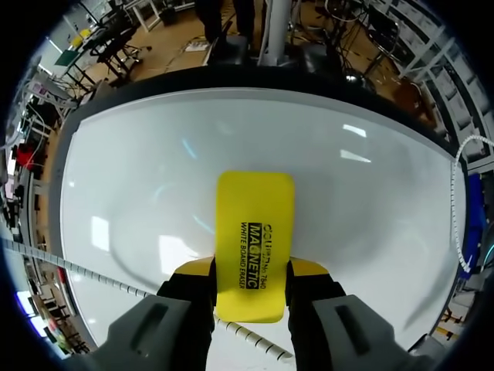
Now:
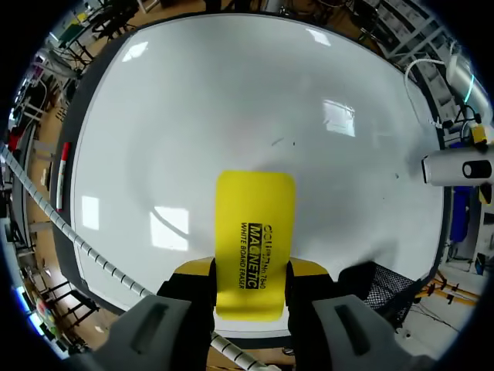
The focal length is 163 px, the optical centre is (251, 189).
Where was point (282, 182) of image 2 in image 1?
moved
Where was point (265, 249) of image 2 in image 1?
moved
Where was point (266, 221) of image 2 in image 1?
moved
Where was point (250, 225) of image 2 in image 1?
moved
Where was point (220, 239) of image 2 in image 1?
moved
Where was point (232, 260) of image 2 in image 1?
moved
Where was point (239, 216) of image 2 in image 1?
moved
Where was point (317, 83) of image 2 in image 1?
hidden
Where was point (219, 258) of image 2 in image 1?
on the gripper
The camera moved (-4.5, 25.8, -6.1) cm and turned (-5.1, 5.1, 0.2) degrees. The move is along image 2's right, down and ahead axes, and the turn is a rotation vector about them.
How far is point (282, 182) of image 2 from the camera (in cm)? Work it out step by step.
Match in image 1: it moved, so can't triangulate
Estimated depth ≈ 9.1 cm
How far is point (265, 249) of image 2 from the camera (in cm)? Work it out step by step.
Match in image 1: it moved, so can't triangulate
Estimated depth ≈ 8.7 cm
